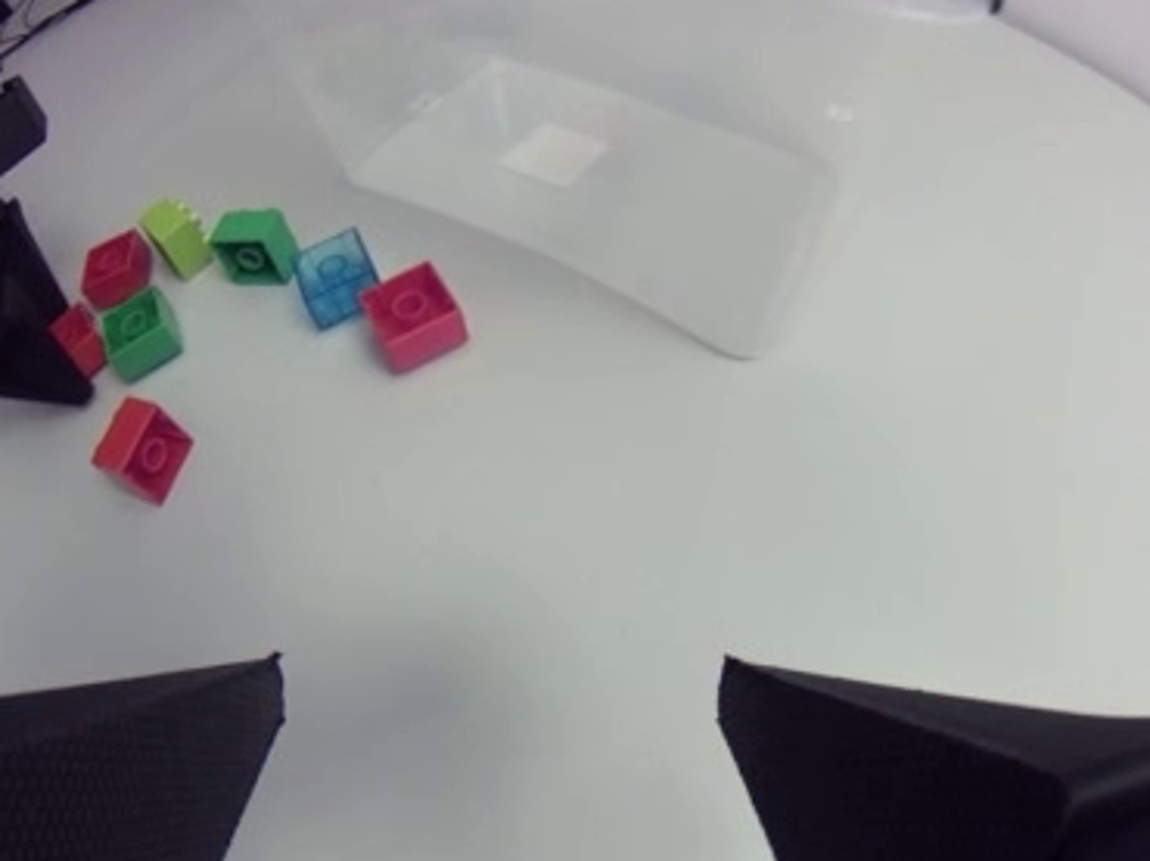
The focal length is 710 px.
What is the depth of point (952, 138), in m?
0.302
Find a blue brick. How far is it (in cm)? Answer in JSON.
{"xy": [334, 265], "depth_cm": 27.7}
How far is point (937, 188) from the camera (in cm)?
28.7
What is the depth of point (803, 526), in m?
0.227
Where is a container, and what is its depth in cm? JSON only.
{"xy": [595, 110], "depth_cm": 20.9}
